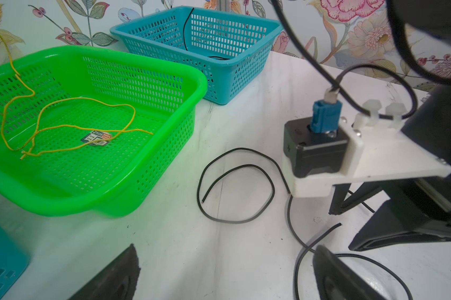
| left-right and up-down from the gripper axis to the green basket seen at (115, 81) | left: 9 in; up: 2 in |
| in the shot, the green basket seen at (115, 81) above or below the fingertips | above |
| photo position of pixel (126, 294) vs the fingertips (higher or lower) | lower |
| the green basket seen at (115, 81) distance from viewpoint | 15 in |
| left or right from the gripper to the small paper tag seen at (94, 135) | left |
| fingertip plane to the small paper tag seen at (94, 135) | 10 in |
